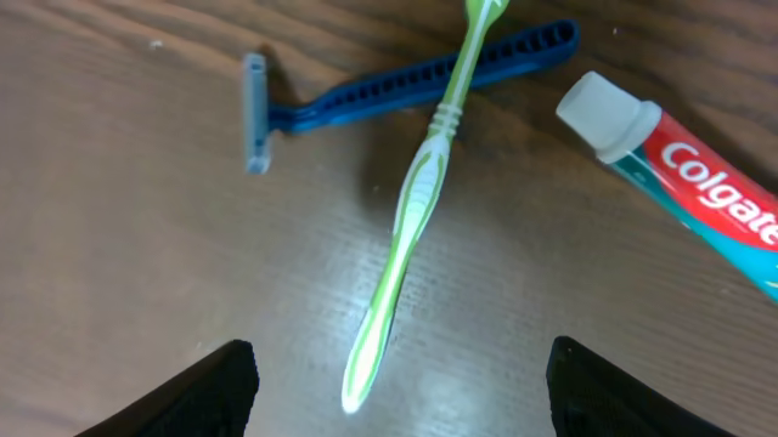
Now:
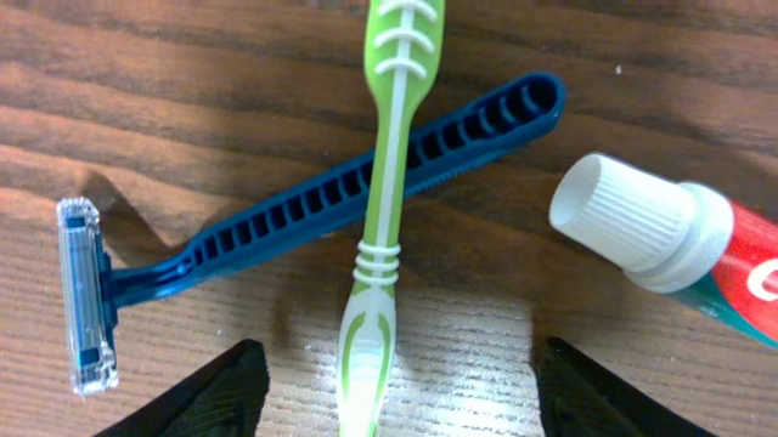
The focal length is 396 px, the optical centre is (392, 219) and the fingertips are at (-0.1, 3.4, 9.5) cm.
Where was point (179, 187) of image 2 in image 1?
[319, 62]
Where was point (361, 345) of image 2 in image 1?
[425, 171]
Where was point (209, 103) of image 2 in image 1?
[352, 10]
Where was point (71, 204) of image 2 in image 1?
[254, 57]
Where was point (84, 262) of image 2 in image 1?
[259, 92]
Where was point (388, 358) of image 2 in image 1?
[438, 185]
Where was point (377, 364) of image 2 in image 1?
[432, 185]
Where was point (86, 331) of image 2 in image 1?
[258, 130]
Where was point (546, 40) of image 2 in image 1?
[572, 4]
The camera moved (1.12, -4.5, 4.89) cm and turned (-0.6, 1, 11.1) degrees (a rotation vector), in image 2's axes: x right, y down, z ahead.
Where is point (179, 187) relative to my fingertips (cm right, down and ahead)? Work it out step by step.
Same point in image 1: (319, 62)
Lens distortion: small
Corrected for the turn = (319, 62) rotated by (0.6, -1, -11.1) degrees = (282, 74)
Parallax in y = 74 - 187 = -113 px
Pixels from centre = 74 - 219 = -145 px
Depth = (focal length · move down - pixels from centre · move ahead) / parallax = (396 · (-4.5) - (-145) · 4.89) / (-113) = (-1782 - (-709.05)) / (-113) = -1072.95 / (-113) = 9.5 cm
Right of the camera = (x - centre x) · depth / focal length = (179 - 392) · 9.5 / 396 = -5.1 cm
Down from the camera = (y - centre y) · depth / focal length = (187 - 219) · 9.5 / 396 = -0.8 cm
Offset = (right, down, depth) - fingertips = (-5.1, -0.8, 9.5) - (-0.1, 3.4, 9.5) = (-5.0, -4.2, 0.0) cm
Would closing now pinch that exact spot? no
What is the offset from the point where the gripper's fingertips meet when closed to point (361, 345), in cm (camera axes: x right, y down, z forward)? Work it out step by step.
Same point in image 1: (425, 171)
Lens distortion: small
Corrected for the turn = (425, 171) rotated by (0.6, -1, -11.1) degrees = (408, 162)
Parallax in y = 162 - 345 = -183 px
Pixels from centre = 162 - 219 = -57 px
Depth = (focal length · move down - pixels from centre · move ahead) / parallax = (396 · (-4.5) - (-57) · 4.89) / (-183) = (-1782 - (-278.73)) / (-183) = -1503.27 / (-183) = 8.2 cm
Right of the camera = (x - centre x) · depth / focal length = (361 - 392) · 8.2 / 396 = -0.6 cm
Down from the camera = (y - centre y) · depth / focal length = (345 - 219) · 8.2 / 396 = 2.6 cm
Offset = (right, down, depth) - fingertips = (-0.6, 2.6, 8.2) - (-0.1, 3.4, 9.5) = (-0.5, -0.8, -1.3) cm
Would closing now pinch that exact spot? maybe
